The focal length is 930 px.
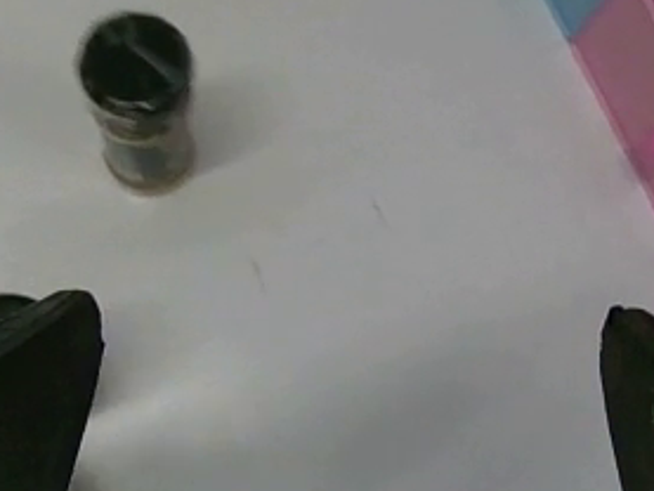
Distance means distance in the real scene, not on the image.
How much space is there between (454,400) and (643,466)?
30.4 cm

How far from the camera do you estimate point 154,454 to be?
0.403 m

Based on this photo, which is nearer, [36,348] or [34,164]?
[36,348]

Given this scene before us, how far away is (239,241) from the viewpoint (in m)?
0.430

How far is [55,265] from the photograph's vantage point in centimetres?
41.7

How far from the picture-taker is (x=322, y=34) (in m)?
0.459

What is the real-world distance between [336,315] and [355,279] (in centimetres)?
1.9

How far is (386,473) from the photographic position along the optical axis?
413 mm

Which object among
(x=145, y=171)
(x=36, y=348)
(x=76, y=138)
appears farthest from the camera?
(x=76, y=138)

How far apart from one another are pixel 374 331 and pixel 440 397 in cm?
4.3

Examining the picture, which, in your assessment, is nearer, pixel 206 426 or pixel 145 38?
pixel 145 38

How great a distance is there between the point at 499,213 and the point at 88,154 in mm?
196

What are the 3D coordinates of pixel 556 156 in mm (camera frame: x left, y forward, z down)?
(-115, 459, -45)

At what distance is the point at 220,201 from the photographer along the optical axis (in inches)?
17.05

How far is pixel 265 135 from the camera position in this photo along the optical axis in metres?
0.443

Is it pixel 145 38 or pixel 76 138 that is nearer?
pixel 145 38

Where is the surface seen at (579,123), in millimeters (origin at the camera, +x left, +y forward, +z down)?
(-129, 466, -62)

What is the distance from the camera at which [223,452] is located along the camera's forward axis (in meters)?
0.407

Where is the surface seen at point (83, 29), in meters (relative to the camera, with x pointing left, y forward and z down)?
(0.115, 0.445, -0.103)

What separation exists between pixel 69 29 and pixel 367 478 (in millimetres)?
250

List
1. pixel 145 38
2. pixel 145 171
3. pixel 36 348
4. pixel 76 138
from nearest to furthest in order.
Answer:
1. pixel 36 348
2. pixel 145 38
3. pixel 145 171
4. pixel 76 138

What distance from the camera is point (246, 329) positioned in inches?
16.56

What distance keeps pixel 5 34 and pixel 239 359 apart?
0.618 ft
